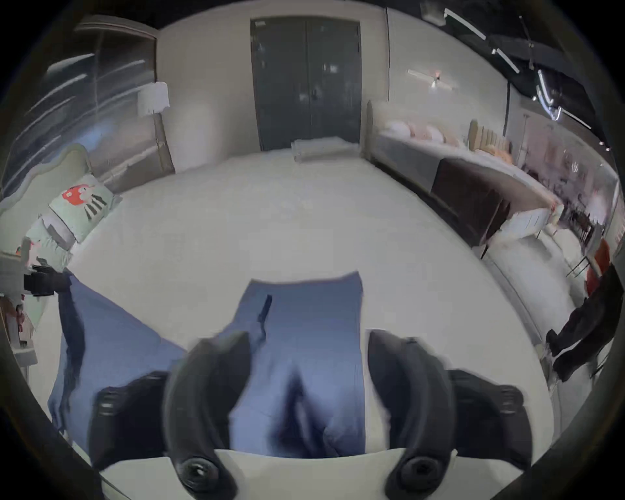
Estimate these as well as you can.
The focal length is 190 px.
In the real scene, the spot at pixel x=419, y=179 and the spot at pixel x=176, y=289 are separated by 188 cm, point to point.
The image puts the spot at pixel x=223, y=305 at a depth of 23 cm.
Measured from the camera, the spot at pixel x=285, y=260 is 30 cm away.
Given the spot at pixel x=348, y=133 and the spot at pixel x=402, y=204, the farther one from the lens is the spot at pixel x=348, y=133.
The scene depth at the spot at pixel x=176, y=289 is 25 cm.
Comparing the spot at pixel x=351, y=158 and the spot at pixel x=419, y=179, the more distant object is the spot at pixel x=419, y=179.
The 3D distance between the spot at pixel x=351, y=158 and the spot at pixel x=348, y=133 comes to 206 cm.
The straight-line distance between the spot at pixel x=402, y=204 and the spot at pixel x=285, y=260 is 34 cm.
